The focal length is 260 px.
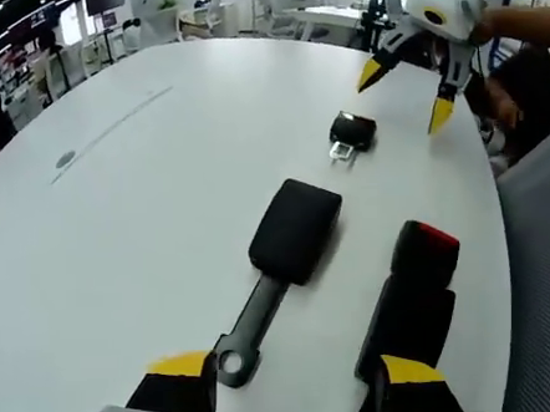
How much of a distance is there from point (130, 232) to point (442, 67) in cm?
39.4

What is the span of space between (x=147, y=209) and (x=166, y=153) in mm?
86

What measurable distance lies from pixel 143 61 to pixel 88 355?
745mm

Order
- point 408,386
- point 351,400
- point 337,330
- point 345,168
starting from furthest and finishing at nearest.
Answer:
point 345,168, point 337,330, point 351,400, point 408,386

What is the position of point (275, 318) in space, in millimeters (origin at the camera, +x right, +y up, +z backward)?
(0, -74, -165)

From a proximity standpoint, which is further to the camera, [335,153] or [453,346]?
[335,153]

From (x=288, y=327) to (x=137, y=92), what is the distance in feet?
1.635

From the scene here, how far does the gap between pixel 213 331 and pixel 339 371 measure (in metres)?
0.086

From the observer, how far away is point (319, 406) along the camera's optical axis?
0.124 m

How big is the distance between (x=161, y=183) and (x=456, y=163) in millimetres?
349

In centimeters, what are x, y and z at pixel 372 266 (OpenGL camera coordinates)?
(7.5, -4.6, -18.8)

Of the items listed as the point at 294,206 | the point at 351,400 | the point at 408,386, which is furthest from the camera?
the point at 294,206

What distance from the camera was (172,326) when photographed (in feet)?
0.524

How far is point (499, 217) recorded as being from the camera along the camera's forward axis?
8.64 inches

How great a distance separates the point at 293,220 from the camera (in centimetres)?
18.4

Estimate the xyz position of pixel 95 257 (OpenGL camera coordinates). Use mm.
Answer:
(-165, -42, -196)

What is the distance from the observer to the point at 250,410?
12.4cm

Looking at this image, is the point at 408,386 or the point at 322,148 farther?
the point at 322,148

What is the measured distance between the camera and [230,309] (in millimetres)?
169

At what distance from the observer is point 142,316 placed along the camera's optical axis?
163 mm

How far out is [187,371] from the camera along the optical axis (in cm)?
8.0

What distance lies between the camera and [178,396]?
6.4cm

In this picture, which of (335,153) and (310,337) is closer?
(310,337)
